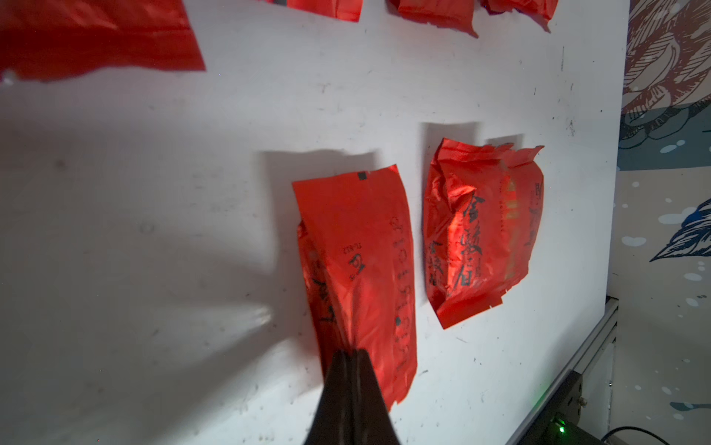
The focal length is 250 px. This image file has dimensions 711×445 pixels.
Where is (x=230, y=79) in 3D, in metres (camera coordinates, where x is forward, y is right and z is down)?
(0.085, -0.041, -0.044)

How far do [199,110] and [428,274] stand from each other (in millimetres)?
134

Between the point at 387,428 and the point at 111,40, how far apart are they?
0.363 feet

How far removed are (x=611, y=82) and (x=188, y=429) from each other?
1.698 feet

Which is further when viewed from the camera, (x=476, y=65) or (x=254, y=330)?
(x=476, y=65)

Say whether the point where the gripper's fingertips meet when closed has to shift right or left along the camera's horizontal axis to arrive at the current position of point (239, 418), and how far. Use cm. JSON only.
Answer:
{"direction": "left", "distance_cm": 4.5}

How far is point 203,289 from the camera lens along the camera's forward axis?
0.289ft

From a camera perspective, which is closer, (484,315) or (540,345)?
(484,315)

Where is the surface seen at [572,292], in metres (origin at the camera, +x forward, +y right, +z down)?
(0.311, 0.277, 0.088)

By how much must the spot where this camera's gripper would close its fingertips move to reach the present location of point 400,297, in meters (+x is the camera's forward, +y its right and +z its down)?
(0.015, 0.022, -0.017)

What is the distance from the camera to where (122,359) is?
78 millimetres

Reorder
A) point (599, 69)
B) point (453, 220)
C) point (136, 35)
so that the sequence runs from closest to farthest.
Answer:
point (136, 35) → point (453, 220) → point (599, 69)

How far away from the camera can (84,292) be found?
72 mm

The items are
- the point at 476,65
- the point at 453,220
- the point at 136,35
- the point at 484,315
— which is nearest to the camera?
the point at 136,35

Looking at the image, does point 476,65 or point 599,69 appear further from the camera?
point 599,69

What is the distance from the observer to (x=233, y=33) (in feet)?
0.276

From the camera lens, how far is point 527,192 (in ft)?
0.564

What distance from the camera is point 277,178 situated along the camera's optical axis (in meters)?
0.098

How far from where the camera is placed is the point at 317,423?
2.44 inches

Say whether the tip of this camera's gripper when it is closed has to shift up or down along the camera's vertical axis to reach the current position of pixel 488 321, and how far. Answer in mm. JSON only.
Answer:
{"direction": "down", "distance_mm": 29}

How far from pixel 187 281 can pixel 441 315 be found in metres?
0.130

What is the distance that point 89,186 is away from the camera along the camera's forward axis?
70 mm

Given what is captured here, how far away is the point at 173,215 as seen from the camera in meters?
0.081

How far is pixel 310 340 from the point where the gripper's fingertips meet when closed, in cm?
2.7

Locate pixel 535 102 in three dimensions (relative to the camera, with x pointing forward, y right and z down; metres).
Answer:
(0.212, 0.157, -0.091)

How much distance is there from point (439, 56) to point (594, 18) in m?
0.276

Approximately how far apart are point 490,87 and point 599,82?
0.248 m
